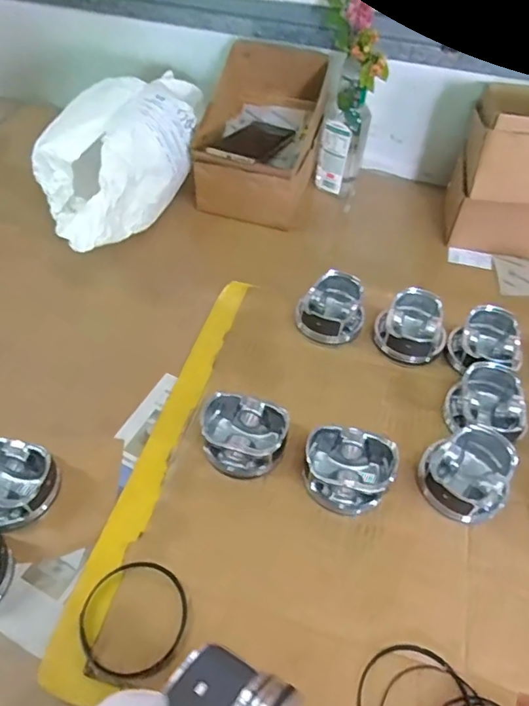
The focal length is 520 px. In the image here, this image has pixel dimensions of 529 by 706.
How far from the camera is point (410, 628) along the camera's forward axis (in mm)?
439

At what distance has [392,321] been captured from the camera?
0.613 m

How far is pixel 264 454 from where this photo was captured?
502 mm

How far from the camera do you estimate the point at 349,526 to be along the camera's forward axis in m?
0.497

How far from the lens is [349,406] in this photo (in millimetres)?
571

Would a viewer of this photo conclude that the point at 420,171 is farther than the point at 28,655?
Yes

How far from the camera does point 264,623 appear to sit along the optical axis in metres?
0.445

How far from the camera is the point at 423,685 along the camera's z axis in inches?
16.42

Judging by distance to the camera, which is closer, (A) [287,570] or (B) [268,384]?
(A) [287,570]

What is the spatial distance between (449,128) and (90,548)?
29.36 inches

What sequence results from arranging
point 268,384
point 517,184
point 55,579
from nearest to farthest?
point 55,579 < point 268,384 < point 517,184

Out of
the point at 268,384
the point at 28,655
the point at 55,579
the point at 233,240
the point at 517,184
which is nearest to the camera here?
the point at 28,655

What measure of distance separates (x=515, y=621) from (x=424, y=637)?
0.274ft

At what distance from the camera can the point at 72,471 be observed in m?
0.527

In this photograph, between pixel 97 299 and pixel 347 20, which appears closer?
pixel 347 20

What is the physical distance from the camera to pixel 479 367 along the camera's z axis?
562 millimetres

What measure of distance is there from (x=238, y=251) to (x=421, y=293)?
16.27 inches

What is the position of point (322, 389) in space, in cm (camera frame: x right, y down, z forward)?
(6.5, 4.1, 59.0)

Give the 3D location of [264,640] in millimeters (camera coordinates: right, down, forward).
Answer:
(0, 241, 436)

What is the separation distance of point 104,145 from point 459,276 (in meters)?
0.522

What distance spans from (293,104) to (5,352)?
56.2 centimetres

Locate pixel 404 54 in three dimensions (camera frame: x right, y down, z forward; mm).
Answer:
(199, -424, 740)

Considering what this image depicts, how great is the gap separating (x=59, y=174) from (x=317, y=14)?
1.377ft
